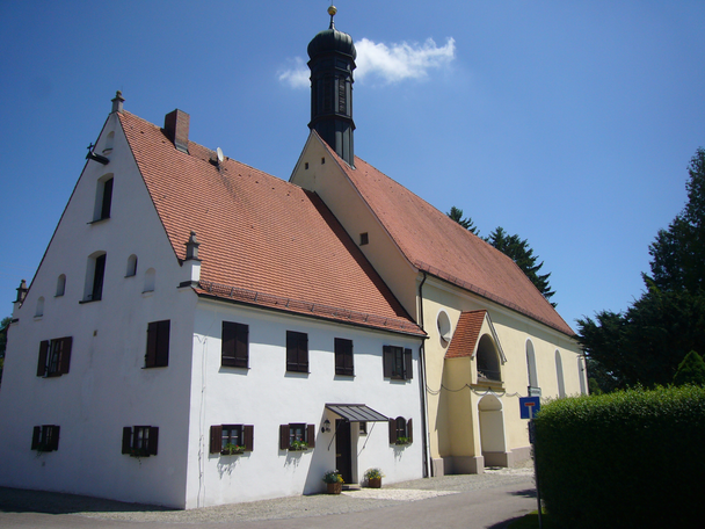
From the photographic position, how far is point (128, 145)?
17.9 metres

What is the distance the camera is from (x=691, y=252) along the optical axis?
3806 cm

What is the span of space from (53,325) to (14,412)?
118 inches

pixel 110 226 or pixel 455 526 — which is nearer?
pixel 455 526

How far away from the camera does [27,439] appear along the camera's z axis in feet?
56.7

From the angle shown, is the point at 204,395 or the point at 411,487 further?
the point at 411,487

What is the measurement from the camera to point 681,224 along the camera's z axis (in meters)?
39.0

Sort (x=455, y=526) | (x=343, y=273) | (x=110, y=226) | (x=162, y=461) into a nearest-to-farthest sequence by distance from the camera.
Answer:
(x=455, y=526) < (x=162, y=461) < (x=110, y=226) < (x=343, y=273)

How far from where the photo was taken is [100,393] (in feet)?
51.4

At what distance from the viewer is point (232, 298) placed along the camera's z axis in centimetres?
1490

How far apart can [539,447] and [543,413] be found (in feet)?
2.12

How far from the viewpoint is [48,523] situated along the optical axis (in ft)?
36.4

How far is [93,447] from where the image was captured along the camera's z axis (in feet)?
50.2

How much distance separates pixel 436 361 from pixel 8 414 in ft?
48.8

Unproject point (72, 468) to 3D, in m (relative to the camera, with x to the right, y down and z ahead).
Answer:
(-7.63, 5.54, 15.69)

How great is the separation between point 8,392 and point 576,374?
1363 inches

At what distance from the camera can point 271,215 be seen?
2073 cm

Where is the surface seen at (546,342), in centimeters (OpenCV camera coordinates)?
(1189, 479, 3525)

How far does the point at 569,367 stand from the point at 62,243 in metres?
32.4

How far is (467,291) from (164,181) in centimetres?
1423

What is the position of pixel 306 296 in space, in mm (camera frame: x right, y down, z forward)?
(-1407, 980, 17688)

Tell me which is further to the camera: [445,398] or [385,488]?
[445,398]

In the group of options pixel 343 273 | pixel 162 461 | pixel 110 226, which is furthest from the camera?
pixel 343 273
